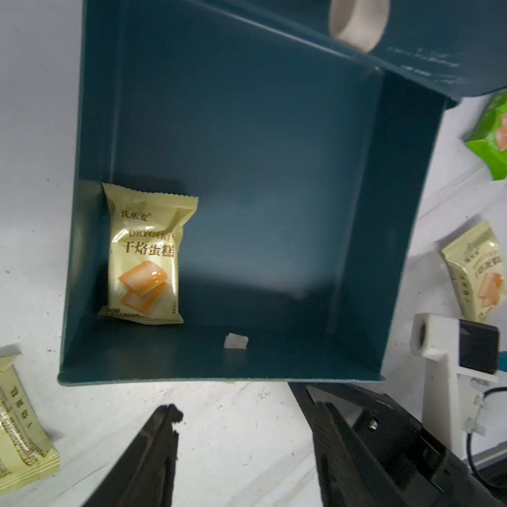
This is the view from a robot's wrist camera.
- longest side of the pale yellow cookie packet seen at (473,256): 8.0 cm
- sensor-to-dark blue plastic bottom drawer distance: 18.5 cm
- width of the pale yellow cookie packet seen at (473,256): 4.8 cm
- the pale yellow cookie packet seen at (473,256) depth: 25.1 cm
